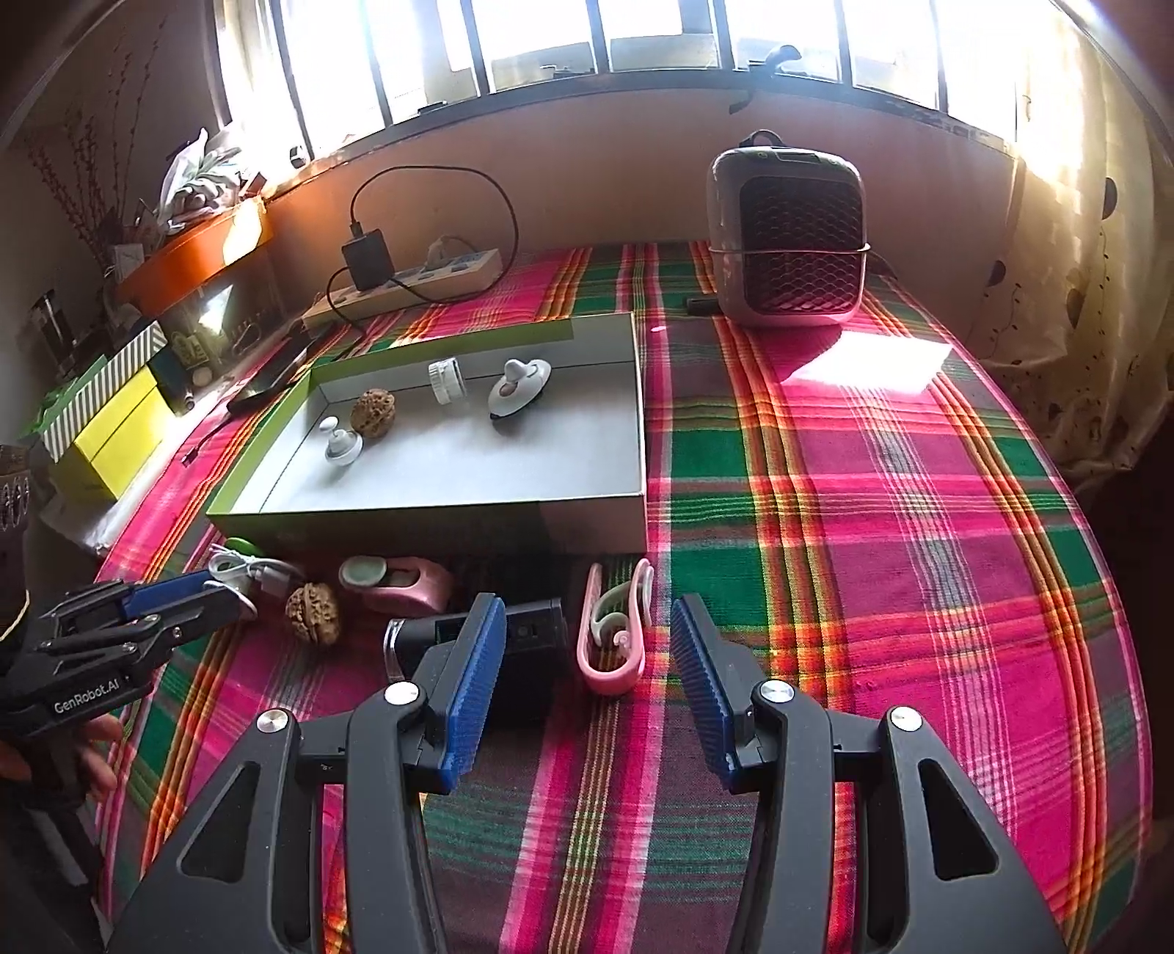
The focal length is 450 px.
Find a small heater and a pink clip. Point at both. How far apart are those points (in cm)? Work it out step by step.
Small heater: at (789, 240), depth ≈ 23.8 cm
Pink clip: at (621, 627), depth ≈ 14.5 cm
Difference in the image plane ≈ 24.0 cm
Depth difference = 23.8 - 14.5 = 9.3 cm
Distance = √(difference in the image plane² + depth difference²) = √(24.0² + 9.3²) = 25.7 cm
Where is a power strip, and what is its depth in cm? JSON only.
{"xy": [470, 273], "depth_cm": 41.3}
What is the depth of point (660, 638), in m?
0.155
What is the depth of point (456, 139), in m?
0.406
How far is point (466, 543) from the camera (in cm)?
18.2
